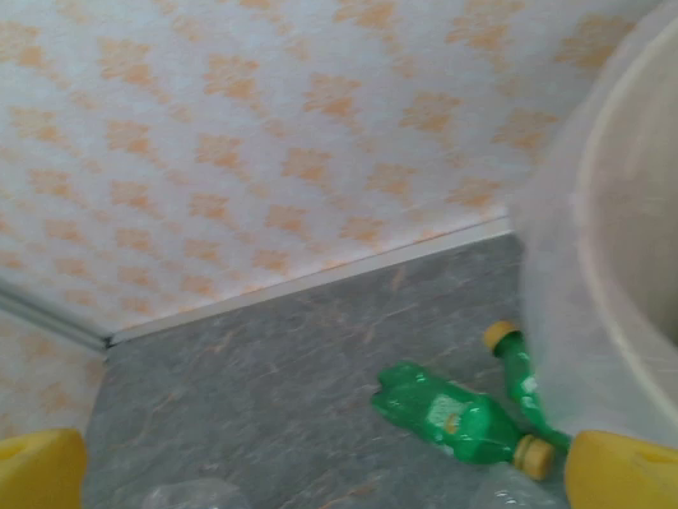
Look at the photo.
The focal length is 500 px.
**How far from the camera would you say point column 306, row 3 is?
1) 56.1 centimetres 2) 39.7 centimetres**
2

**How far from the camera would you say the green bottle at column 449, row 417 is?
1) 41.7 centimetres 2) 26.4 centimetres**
1

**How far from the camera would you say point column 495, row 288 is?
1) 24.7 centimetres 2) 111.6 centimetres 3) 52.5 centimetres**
3

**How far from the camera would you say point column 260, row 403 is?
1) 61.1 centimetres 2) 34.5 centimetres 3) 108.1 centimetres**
1

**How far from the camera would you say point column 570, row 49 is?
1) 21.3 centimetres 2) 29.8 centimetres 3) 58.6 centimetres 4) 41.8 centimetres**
4

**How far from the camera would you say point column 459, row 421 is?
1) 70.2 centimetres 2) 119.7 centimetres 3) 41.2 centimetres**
3

